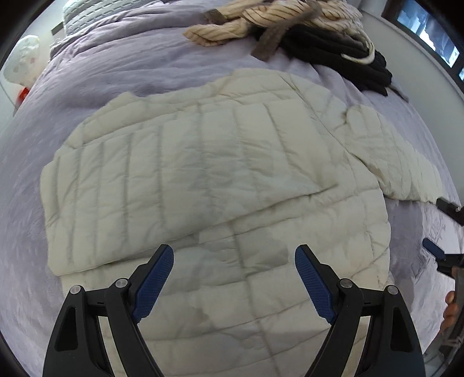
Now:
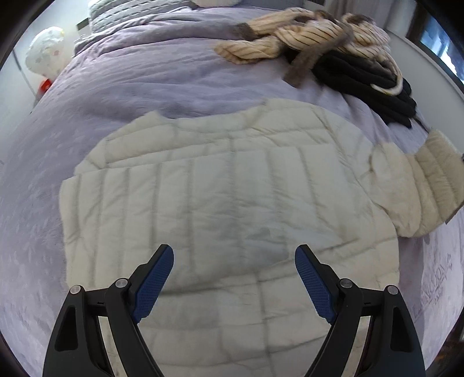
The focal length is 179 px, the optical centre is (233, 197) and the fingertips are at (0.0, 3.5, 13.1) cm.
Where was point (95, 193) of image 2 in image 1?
[73, 171]
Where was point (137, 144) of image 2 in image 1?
[111, 122]
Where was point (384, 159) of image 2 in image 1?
[361, 118]
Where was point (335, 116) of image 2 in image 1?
[303, 80]
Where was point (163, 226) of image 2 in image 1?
[135, 186]
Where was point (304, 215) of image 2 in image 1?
[274, 161]
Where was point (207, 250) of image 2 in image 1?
[177, 202]
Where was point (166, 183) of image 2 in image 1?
[137, 148]
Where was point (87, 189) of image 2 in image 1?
[65, 168]
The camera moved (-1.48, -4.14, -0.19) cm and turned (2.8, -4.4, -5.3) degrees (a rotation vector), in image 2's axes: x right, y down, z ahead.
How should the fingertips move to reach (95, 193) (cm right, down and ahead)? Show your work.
Match in image 1: (73, 171)
Lens distortion: too large to triangulate
Depth by eye ≈ 18.5 cm
Right of the camera ≈ -18.3 cm
Down from the camera ≈ -0.5 cm
From the fingertips = (right, down, depth) - fingertips = (-18.3, -0.5, 18.5) - (0.0, 3.5, 13.1) = (-18.3, -4.0, 5.4) cm
Between the fingers? no
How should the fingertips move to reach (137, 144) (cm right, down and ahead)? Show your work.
Match in image 1: (111, 122)
Lens distortion: too large to triangulate
Depth by eye ≈ 21.5 cm
Right of the camera ≈ -13.5 cm
Down from the camera ≈ -7.3 cm
From the fingertips = (right, down, depth) - fingertips = (-13.5, -7.3, 21.5) - (0.0, 3.5, 13.1) = (-13.5, -10.8, 8.4) cm
Between the fingers? no
